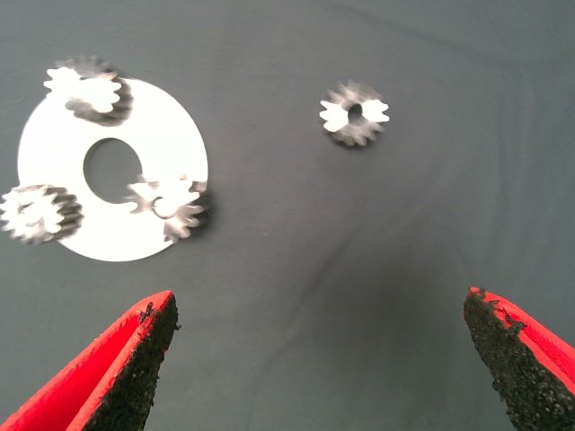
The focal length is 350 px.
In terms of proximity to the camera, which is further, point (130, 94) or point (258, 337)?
point (258, 337)

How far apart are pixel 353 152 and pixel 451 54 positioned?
110mm

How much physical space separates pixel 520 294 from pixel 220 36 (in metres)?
0.321

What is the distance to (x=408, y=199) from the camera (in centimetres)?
27.4

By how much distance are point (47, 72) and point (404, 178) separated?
0.930ft

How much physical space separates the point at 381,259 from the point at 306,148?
10.7 centimetres

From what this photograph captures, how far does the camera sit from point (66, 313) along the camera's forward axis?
0.271 m

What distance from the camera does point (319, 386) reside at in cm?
28.4

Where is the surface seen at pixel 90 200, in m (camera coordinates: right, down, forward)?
(-0.153, -0.008, 0.259)

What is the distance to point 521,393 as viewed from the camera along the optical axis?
75 millimetres

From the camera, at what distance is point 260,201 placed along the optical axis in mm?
269

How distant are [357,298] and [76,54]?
0.938 feet

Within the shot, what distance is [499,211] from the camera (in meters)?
0.285

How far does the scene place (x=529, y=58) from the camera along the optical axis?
0.281 meters

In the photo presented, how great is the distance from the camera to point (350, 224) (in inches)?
10.77

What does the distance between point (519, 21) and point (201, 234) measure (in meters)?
0.311

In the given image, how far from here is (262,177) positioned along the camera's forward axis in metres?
0.268

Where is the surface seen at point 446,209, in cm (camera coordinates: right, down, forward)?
(12.5, -0.1, 28.1)

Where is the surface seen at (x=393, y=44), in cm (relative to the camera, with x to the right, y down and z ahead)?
(7.8, -12.9, 26.6)
